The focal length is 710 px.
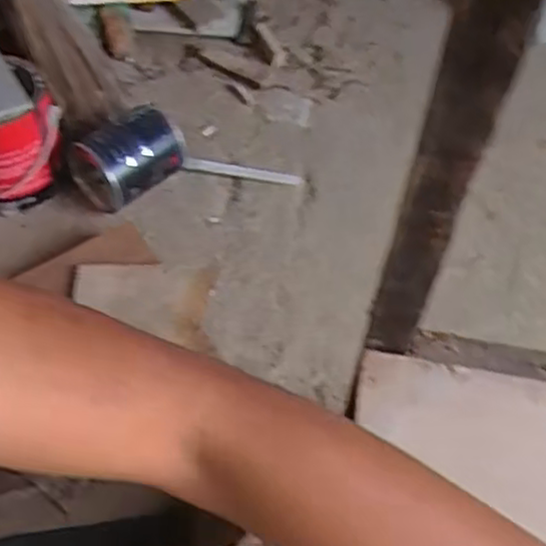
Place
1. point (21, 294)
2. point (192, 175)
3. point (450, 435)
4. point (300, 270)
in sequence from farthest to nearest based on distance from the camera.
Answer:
point (192, 175) > point (300, 270) > point (450, 435) > point (21, 294)

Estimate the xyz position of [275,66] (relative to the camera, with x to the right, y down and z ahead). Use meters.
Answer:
(0.003, -0.356, 1.230)

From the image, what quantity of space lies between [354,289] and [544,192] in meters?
0.381

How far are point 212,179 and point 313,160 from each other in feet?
0.521

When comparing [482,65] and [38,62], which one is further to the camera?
[38,62]

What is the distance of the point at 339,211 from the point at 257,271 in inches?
6.01

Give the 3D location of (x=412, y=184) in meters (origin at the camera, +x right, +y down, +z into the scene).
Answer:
(0.070, -0.044, 0.361)

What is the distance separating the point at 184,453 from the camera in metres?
0.304

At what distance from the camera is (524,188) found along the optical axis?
1.099 meters

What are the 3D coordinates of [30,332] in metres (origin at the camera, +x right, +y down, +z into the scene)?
(-0.097, 0.024, 0.280)

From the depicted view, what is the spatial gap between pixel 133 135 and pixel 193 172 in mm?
116

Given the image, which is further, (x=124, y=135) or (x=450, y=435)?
(x=124, y=135)

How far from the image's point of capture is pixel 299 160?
1.092 metres

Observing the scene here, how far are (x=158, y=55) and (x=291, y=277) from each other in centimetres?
55.8

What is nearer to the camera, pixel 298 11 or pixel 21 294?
pixel 21 294

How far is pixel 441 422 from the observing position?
17.17 inches

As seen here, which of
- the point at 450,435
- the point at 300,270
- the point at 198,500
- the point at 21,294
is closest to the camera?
the point at 21,294

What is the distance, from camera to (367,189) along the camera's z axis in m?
1.018

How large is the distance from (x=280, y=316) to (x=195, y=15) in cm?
72.1

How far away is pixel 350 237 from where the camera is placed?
955 millimetres

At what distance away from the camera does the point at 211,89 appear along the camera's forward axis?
119.4 centimetres

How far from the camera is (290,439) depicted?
30.8 centimetres

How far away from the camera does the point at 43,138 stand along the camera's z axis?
0.947m
